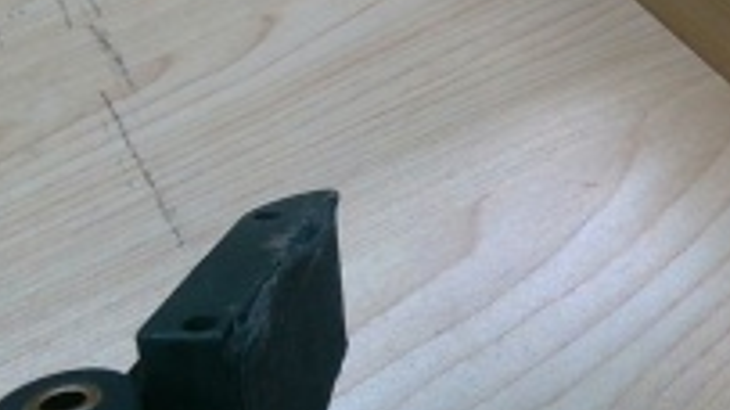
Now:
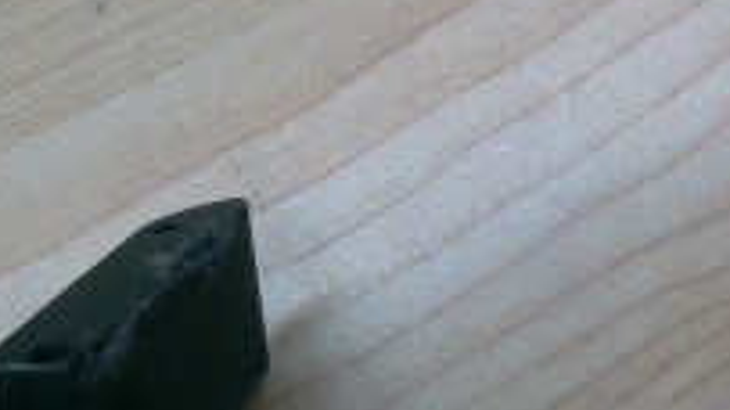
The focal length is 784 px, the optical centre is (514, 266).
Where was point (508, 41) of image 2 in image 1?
[459, 305]
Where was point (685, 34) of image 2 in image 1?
[575, 302]
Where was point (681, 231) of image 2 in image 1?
out of view
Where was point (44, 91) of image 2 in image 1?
hidden
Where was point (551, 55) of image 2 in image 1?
[487, 316]
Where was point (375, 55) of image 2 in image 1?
[372, 313]
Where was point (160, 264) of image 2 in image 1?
on the gripper
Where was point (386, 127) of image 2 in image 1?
[376, 365]
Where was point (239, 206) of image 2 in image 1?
on the gripper
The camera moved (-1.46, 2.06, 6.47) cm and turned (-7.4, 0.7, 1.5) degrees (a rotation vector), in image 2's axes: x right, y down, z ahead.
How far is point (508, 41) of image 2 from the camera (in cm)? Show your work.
In image 1: (459, 305)
Lens distortion: small
Without the rotation = (459, 305) rotated by (7.4, -0.7, -1.5) degrees = (449, 205)
Shift in y = 205 − 41 = 164 px
Pixels from centre = 205 − 266 = -61 px
Depth = (focal length × move down − pixels from centre × move ahead) / shift = (784 × 2.06 − (-61) × 6.47) / 164 = (1615.04 − (-394.67)) / 164 = 2009.71 / 164 = 12.3 cm
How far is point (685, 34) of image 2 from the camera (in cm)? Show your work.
In image 1: (575, 302)
Lens distortion: small
Without the rotation = (575, 302) rotated by (7.4, -0.7, -1.5) degrees = (565, 199)
Shift in y = 199 − 34 = 165 px
Pixels from centre = 199 − 266 = -67 px
Depth = (focal length × move down − pixels from centre × move ahead) / shift = (784 × 2.06 − (-67) × 6.47) / 165 = (1615.04 − (-433.49)) / 165 = 2048.53 / 165 = 12.4 cm
